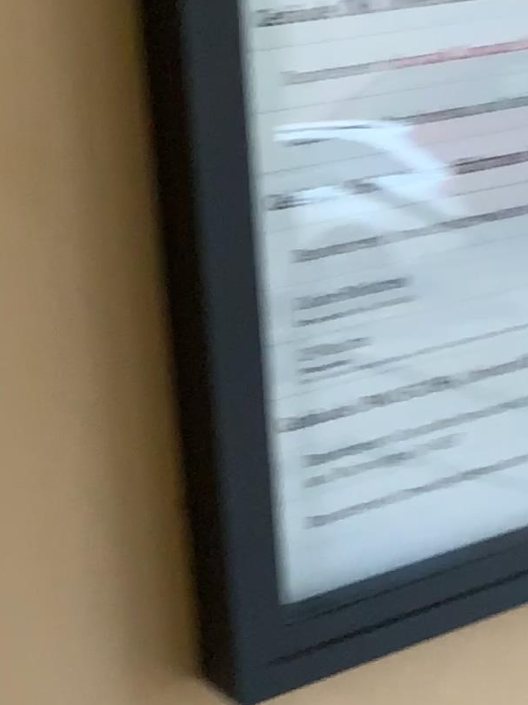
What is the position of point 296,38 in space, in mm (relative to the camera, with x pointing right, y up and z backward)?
(22, 220, -996)

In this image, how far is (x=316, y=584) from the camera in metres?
1.10

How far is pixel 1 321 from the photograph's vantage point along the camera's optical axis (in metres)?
0.94

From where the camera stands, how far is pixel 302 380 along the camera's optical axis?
1.06m

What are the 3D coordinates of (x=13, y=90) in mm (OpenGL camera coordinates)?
(-163, 170, -910)

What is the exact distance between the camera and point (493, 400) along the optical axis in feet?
3.79

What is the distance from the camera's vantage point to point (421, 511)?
3.77 ft

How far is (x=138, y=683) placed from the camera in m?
1.06

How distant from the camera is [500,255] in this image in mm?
1140

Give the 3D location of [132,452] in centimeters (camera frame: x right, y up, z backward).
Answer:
(-10, -7, -101)

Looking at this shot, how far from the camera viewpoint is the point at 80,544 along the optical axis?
39.5 inches

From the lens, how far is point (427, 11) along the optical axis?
1.07 m
